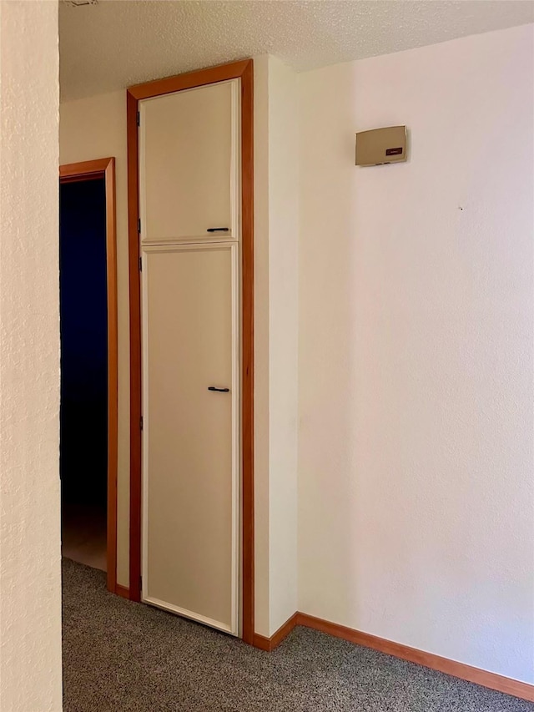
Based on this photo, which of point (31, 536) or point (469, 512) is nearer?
point (31, 536)

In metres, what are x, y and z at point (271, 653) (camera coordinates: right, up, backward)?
(0.02, -1.18, -2.38)

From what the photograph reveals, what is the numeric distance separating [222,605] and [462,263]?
1.69m

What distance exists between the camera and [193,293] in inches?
99.5

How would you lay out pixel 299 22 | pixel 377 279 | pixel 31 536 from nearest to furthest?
1. pixel 31 536
2. pixel 299 22
3. pixel 377 279

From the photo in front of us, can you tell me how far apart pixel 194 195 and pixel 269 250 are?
0.43 m

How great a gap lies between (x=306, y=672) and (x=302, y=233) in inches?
67.7

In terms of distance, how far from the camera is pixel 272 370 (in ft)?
7.82

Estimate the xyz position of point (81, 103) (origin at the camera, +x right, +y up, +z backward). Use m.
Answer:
(-0.88, 1.20, -2.83)

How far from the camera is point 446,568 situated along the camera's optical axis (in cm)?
225

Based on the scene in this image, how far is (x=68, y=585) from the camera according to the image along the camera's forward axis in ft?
9.66

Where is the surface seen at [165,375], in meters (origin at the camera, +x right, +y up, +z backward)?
(-0.45, -0.08, -2.65)

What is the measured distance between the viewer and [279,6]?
6.13ft

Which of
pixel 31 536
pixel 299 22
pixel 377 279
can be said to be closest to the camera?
pixel 31 536

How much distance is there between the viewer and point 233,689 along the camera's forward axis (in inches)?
85.1

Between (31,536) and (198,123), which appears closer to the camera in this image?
(31,536)

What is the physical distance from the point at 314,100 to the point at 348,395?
1.20m

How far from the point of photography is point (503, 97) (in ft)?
6.76

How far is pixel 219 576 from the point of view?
253 cm

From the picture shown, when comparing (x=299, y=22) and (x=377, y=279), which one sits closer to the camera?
(x=299, y=22)

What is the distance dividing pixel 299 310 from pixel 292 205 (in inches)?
17.0

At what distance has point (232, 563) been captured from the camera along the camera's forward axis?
8.17 feet

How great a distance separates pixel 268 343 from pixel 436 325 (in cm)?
64
